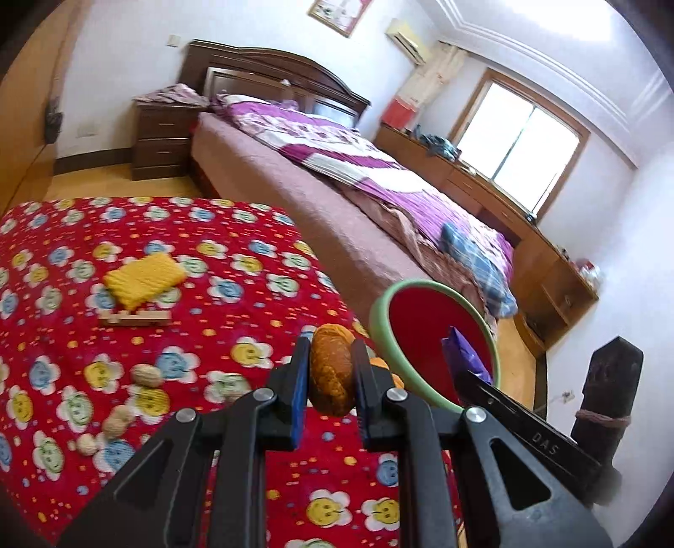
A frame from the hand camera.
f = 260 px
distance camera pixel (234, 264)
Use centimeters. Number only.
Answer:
31.0
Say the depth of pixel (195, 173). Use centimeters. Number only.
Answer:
141.9
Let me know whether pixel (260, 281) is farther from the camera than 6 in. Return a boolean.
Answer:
true
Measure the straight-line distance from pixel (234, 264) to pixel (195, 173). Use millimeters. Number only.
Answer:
1513
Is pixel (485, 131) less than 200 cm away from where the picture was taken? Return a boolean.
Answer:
false
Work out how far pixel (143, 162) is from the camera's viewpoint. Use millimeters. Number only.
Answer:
1189
